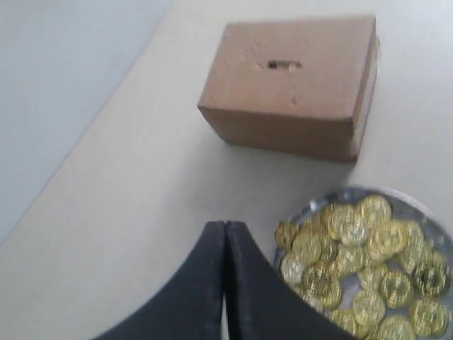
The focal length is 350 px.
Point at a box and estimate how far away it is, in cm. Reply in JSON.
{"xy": [290, 84], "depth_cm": 40.9}
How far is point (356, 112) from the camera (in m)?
0.372
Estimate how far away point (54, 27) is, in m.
0.567
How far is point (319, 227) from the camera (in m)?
0.424
